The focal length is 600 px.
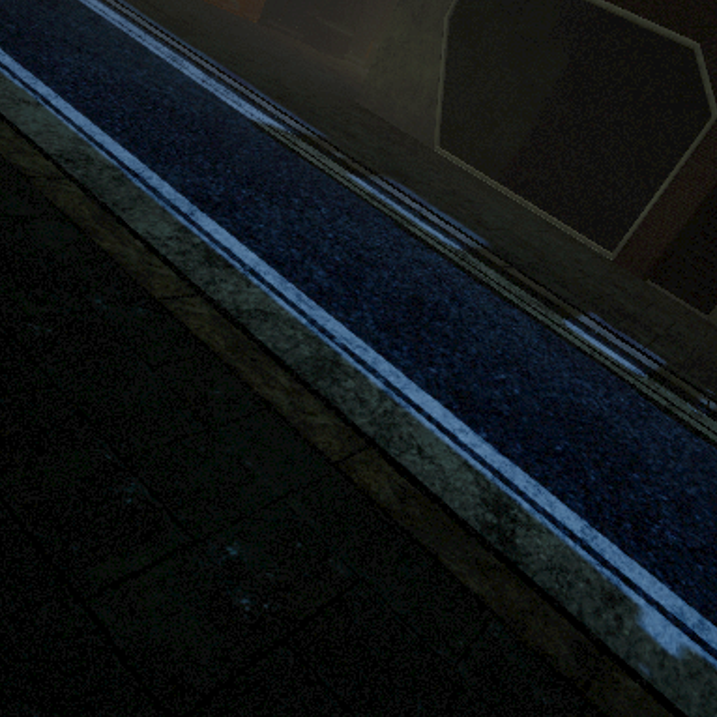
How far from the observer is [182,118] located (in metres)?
6.05

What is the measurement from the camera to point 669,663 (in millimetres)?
2443

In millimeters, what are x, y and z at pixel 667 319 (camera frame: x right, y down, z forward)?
(4323, -521, 8632)

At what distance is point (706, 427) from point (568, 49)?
26.4 feet

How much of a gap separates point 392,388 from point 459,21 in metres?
10.8

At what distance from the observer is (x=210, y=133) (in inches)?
239

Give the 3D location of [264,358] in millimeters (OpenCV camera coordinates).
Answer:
(-465, 7, 2957)

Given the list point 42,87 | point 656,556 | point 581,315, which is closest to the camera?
point 656,556

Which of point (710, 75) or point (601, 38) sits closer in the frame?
point (710, 75)

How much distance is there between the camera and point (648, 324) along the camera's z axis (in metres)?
7.72

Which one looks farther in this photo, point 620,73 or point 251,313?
point 620,73

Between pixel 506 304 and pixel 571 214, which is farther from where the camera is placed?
pixel 571 214

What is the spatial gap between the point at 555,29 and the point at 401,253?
7.70 metres

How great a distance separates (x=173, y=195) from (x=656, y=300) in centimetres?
789

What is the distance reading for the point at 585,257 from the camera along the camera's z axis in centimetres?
985

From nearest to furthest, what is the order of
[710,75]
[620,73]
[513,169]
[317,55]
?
1. [710,75]
2. [620,73]
3. [513,169]
4. [317,55]

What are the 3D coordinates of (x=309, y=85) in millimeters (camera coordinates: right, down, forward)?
(-961, -5244, 12066)

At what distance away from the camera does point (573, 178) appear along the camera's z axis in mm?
11100

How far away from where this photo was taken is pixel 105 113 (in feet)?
16.8

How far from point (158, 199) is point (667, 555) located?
149 inches

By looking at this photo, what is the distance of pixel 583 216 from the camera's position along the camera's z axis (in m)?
11.1

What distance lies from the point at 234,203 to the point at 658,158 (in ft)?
27.5

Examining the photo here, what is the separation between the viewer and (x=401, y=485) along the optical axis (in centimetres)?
260
